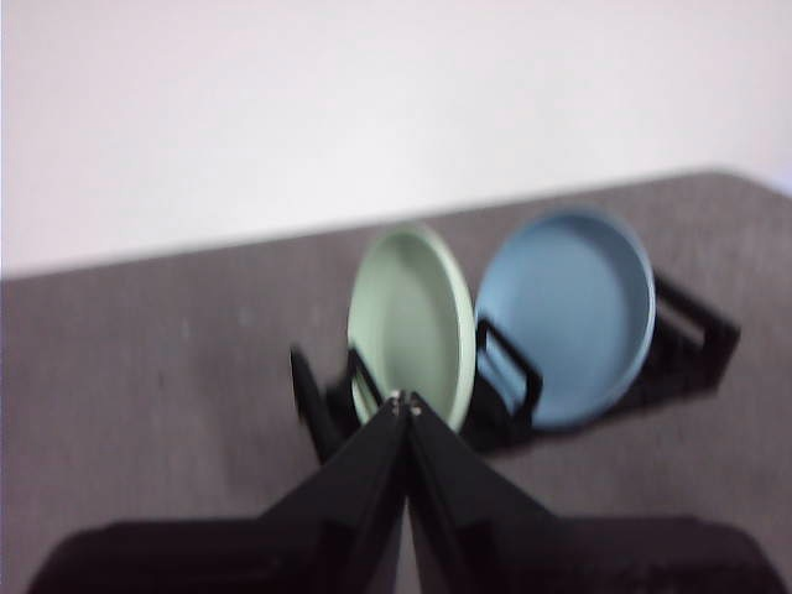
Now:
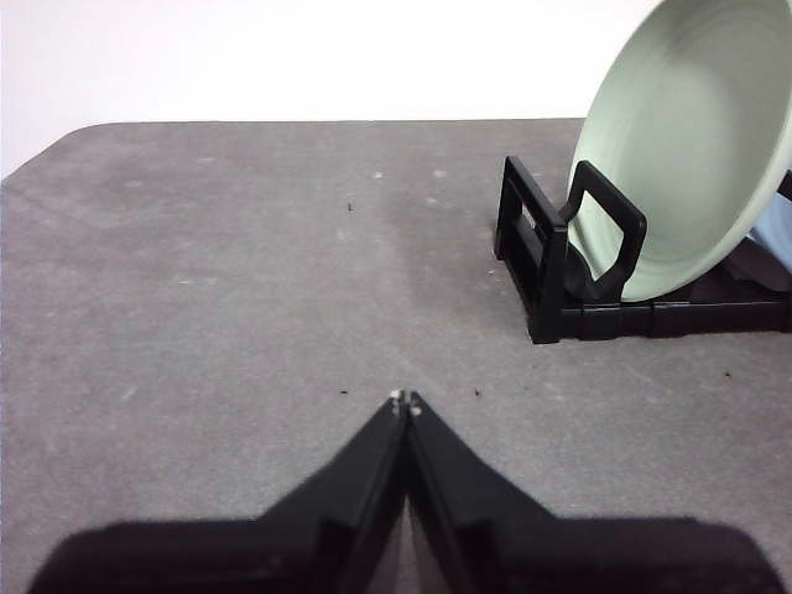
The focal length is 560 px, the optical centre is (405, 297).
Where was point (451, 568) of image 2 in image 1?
on the gripper
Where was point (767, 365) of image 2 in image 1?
hidden
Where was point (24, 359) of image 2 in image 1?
out of view
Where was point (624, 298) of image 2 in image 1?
hidden
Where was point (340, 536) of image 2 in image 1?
on the gripper
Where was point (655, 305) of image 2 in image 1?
hidden
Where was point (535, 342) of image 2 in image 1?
hidden
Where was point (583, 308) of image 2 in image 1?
hidden
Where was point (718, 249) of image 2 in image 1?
hidden
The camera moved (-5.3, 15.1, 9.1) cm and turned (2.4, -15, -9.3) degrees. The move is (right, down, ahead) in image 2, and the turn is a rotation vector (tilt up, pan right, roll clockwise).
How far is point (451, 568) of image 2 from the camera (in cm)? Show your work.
Same point in image 1: it moves with the camera, so can't triangulate
Depth by eye: about 7.7 cm
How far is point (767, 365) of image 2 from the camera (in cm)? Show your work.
Same point in image 1: hidden, so can't triangulate
Depth by eye: about 32.3 cm
